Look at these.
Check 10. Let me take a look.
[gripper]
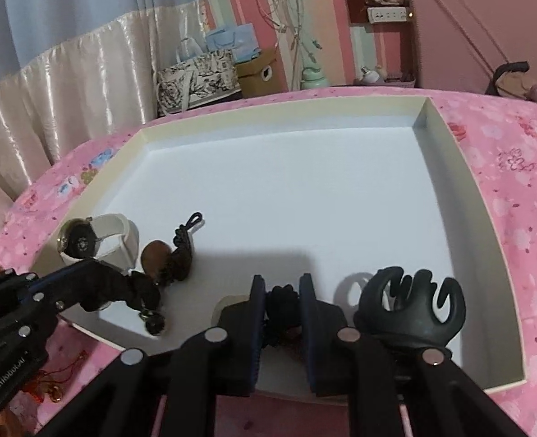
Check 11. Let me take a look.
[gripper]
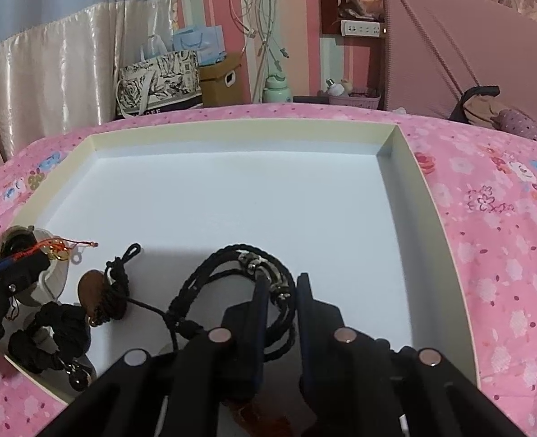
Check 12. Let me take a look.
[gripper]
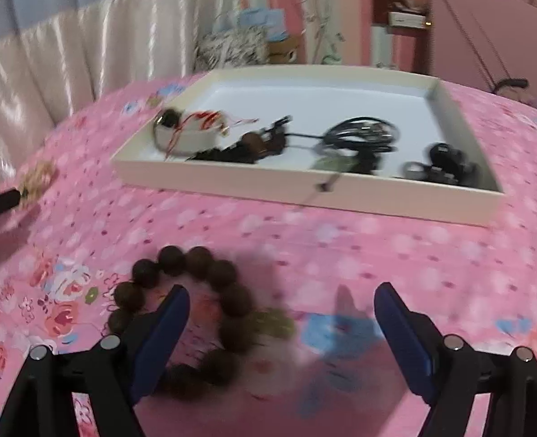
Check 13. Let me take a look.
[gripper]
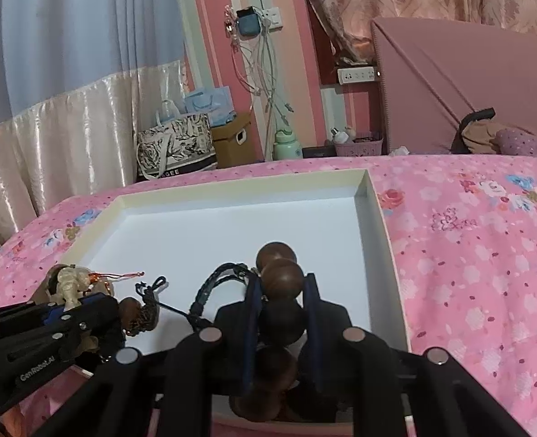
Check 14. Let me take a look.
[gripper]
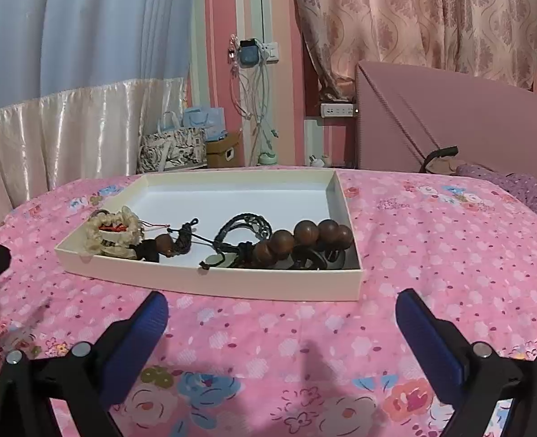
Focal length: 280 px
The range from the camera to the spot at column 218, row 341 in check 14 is 0.19 metres.
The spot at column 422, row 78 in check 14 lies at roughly 0.98 metres from the camera.
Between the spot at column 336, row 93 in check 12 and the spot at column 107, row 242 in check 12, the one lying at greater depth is the spot at column 336, row 93 in check 12.
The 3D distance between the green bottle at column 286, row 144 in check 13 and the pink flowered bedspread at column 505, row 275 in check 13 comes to 1.03 metres.
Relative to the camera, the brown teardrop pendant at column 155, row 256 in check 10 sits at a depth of 0.18 metres.
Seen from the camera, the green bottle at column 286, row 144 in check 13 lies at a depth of 1.11 metres.
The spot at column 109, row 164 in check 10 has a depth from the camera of 0.27 metres.
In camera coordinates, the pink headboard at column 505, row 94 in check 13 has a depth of 0.73 metres.
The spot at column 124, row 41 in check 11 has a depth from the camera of 0.59 metres.
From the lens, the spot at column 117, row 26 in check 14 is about 0.59 metres away.
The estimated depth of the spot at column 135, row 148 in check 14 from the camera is 0.77 metres.
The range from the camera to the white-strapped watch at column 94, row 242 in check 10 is 0.21 metres.
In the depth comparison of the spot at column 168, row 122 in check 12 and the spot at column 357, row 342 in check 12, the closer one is the spot at column 357, row 342 in check 12.
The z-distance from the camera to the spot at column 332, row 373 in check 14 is 0.16 metres.
